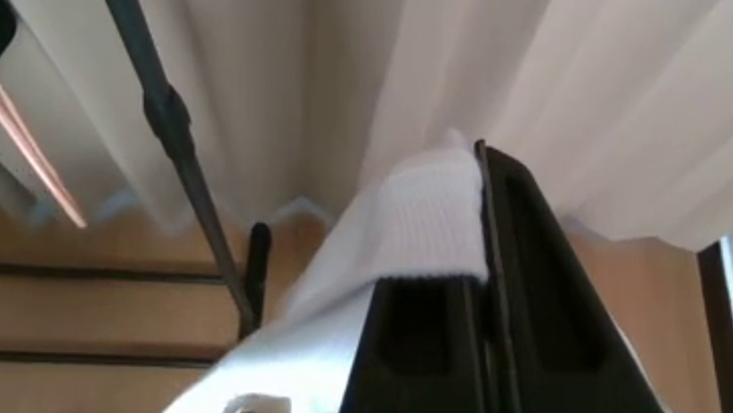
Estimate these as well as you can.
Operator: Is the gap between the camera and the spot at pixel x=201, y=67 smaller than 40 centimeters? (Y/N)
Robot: N.
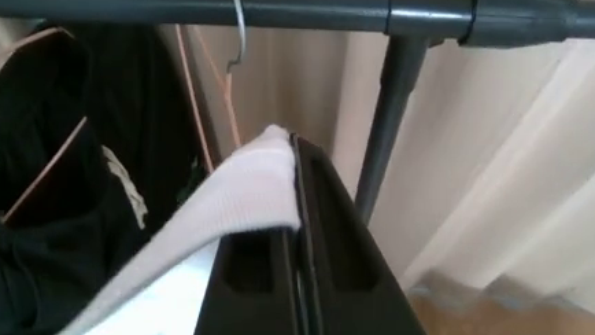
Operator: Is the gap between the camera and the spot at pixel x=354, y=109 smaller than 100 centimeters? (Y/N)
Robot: Y.
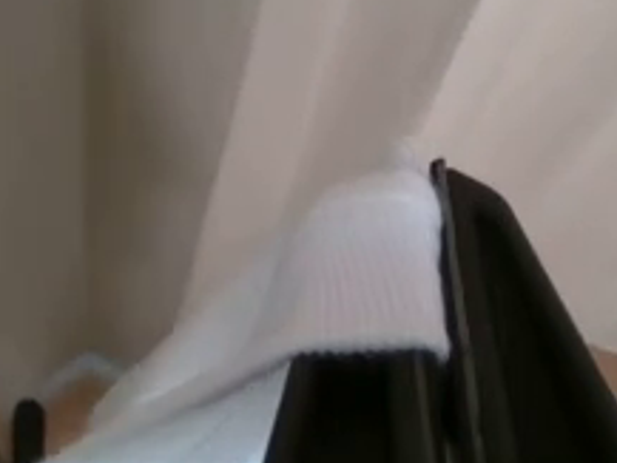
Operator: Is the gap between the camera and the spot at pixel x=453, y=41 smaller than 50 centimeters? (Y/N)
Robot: N.
